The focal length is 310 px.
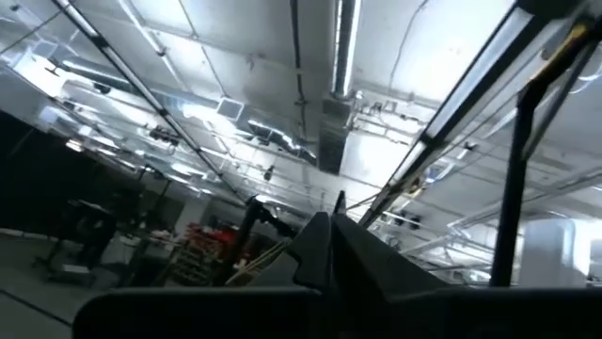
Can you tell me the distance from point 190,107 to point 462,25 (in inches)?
105.75

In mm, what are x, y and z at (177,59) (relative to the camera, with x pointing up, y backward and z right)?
(1148, -3090, -1291)

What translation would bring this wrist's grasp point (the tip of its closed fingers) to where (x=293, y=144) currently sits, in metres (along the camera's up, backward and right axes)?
(0.329, -3.289, -0.120)

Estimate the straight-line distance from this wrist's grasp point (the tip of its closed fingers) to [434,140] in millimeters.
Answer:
2095

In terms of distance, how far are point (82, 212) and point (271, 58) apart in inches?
112.36

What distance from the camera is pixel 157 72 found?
3384 millimetres

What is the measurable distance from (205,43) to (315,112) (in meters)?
1.212

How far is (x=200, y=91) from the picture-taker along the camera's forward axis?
11.469 feet

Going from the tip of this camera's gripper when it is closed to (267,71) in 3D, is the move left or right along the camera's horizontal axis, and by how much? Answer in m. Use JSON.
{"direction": "left", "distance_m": 0.342}

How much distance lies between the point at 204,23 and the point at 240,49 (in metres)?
0.346

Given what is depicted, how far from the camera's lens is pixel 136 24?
2729 millimetres

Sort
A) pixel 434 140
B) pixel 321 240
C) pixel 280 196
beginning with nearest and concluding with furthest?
pixel 321 240 → pixel 434 140 → pixel 280 196

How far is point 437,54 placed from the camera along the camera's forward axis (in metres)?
2.043

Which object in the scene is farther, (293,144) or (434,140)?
(293,144)

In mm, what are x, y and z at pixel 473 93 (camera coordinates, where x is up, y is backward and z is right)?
(409, -1573, 883)

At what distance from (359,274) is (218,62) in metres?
3.154

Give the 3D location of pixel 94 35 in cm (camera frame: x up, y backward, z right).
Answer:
(100.1, -220.1, -152.9)

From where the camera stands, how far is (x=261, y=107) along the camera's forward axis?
3.369 m

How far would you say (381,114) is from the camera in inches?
109.16

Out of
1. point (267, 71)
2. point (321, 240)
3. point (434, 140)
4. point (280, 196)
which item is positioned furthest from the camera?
point (280, 196)

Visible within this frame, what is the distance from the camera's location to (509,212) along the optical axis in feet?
2.214

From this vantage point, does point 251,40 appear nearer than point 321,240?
No

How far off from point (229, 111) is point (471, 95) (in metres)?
2.372

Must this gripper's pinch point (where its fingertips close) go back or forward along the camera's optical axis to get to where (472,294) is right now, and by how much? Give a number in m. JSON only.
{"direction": "back", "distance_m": 0.075}

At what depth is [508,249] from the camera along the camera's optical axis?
2.117 ft

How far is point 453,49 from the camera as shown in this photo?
77.39 inches

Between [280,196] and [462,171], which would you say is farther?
[280,196]
